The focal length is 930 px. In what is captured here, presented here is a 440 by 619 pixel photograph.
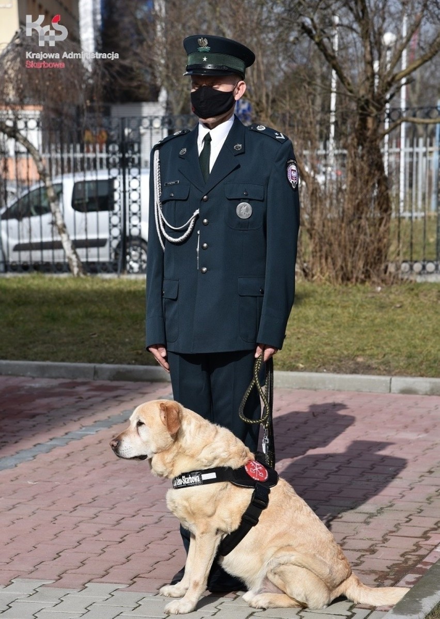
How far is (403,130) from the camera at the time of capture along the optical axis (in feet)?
66.3

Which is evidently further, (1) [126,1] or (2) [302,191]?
(1) [126,1]

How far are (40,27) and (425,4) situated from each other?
7607mm

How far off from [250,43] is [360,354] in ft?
26.1

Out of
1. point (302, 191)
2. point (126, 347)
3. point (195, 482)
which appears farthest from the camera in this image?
point (302, 191)

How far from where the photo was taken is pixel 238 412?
4469 mm

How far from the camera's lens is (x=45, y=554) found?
507cm

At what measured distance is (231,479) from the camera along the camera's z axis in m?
4.12

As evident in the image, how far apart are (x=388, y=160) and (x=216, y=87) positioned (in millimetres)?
11305

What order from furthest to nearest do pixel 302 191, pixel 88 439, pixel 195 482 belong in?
pixel 302 191 → pixel 88 439 → pixel 195 482

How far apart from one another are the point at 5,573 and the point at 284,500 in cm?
159

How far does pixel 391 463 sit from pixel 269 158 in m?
3.29

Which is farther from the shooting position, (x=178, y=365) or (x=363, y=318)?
(x=363, y=318)

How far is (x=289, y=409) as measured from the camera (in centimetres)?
855

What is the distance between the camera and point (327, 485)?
6.30 m

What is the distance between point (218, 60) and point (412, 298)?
965 cm

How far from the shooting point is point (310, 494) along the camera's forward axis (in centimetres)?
608

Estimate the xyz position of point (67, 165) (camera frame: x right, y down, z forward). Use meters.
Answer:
(-2.83, -2.68, 17.25)

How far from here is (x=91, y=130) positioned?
1702cm

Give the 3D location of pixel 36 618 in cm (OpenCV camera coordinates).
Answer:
(-82, 138, 416)

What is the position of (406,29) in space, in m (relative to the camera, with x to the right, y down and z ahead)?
(2.94, -4.42, 14.60)

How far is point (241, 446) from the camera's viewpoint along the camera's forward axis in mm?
4207

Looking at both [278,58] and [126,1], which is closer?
[278,58]
